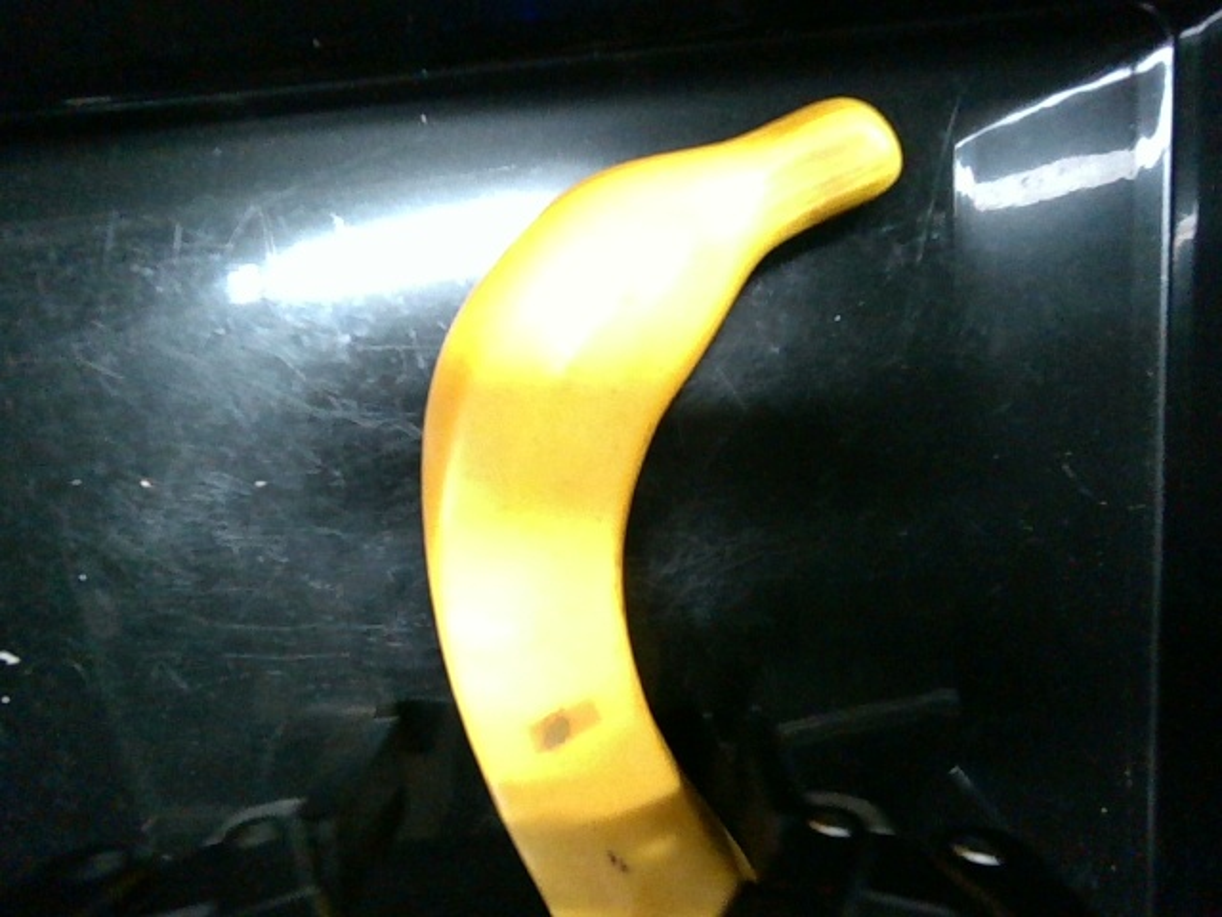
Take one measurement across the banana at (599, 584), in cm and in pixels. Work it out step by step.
Real span ~ 12.5 cm
Edges: (536, 882), (692, 149)
Span in the image = sqrt((692 - 536)**2 + (882 - 149)**2) = 749 px
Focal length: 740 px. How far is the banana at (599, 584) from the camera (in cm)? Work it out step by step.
Distance from the camera = focal length * real span / span in the image = 740 * 12.5 / 749 = 12.3 cm
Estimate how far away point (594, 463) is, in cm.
11.9
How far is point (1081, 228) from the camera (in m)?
0.15
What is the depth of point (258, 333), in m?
0.14
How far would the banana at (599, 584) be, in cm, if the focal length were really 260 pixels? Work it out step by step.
Distance from the camera = focal length * real span / span in the image = 260 * 12.5 / 749 = 4.3 cm
